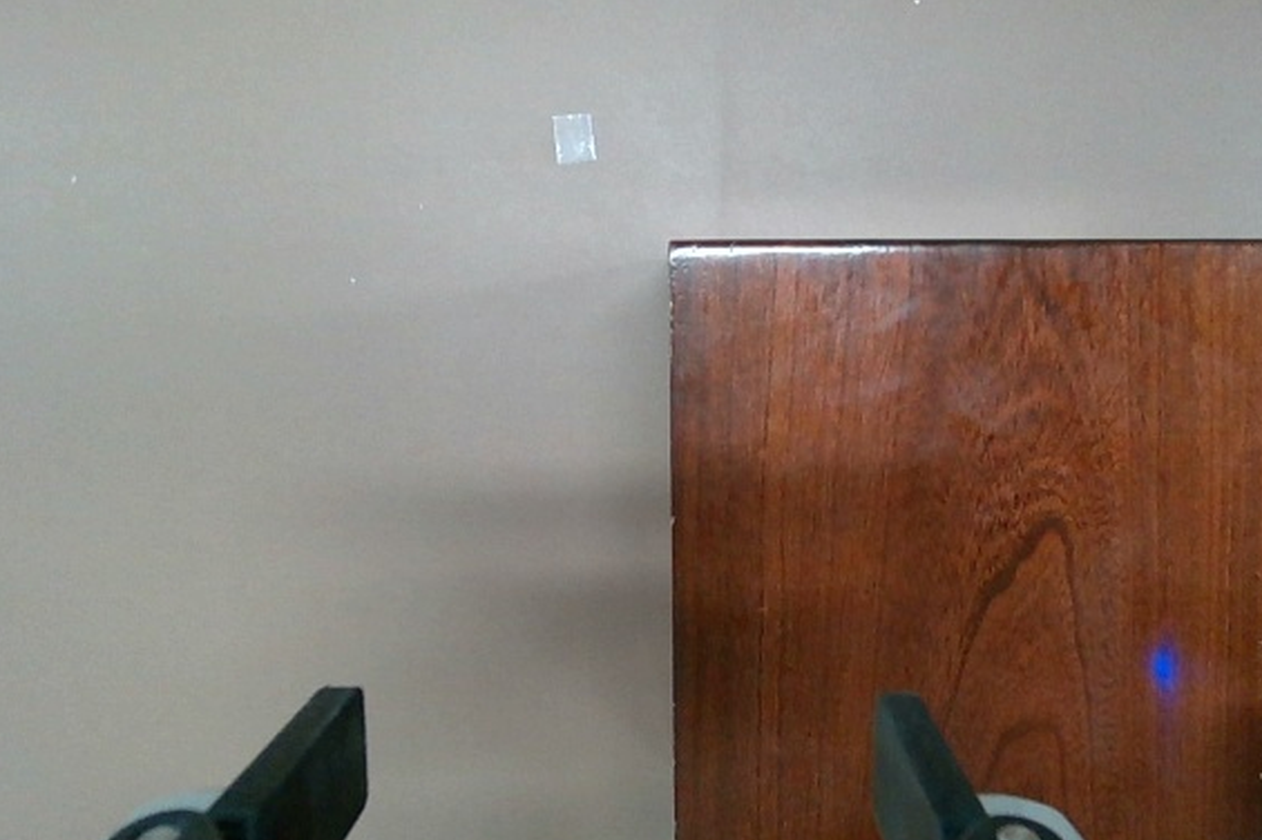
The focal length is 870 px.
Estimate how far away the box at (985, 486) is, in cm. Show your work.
Actual size ≈ 22.9 cm
Edges: (985, 244), (985, 787)
Size in pixels = 787 - 244 = 543 px
Distance from the camera = focal length · actual size / size in pixels = 870 · 22.9 / 543 = 36.7 cm
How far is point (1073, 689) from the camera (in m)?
0.363
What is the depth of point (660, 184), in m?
0.545
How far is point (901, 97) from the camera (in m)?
0.541
